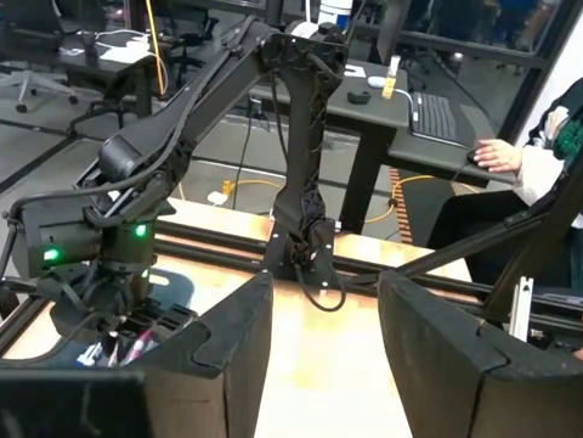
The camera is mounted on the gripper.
> Say which is more distant from the camera: pixel (250, 352) or pixel (114, 207).
pixel (114, 207)
> Depth estimate for pixel (494, 43), please. (Unit: cm) No need to be exact. Digits only.
274
> Which has the larger depth value, pixel (575, 40) or pixel (402, 248)?
pixel (575, 40)
> Along the viewing direction, how far away is pixel (298, 253)? (Unit: cm) No need to be exact. Digits only.
68
> Depth reading at pixel (400, 121)? (Unit: cm) No need to be exact. Digits only.
105
> If you stretched a string from pixel (114, 207) straight to pixel (575, 40), how long would it be? (Unit: cm) No need to be exact. Digits only.
294
> How far is pixel (298, 253) from pixel (400, 121)? (Unit: cm) No need to be exact. Digits only.
56
